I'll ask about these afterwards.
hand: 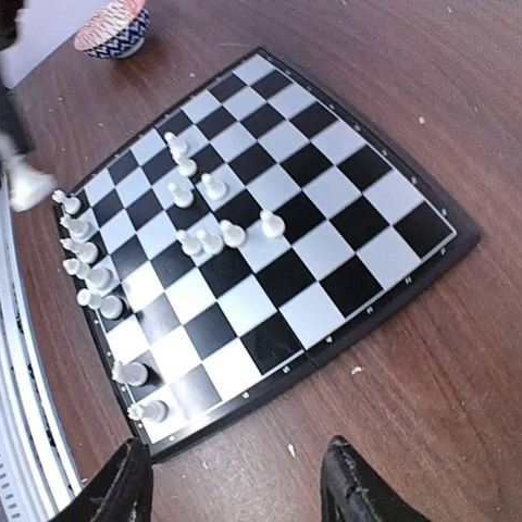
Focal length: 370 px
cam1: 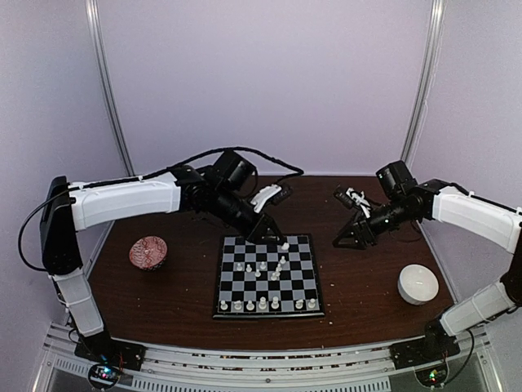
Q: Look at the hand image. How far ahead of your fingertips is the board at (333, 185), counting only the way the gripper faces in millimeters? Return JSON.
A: {"answer_mm": 194}
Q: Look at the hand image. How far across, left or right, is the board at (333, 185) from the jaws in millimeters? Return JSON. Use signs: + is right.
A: {"right_mm": 73}
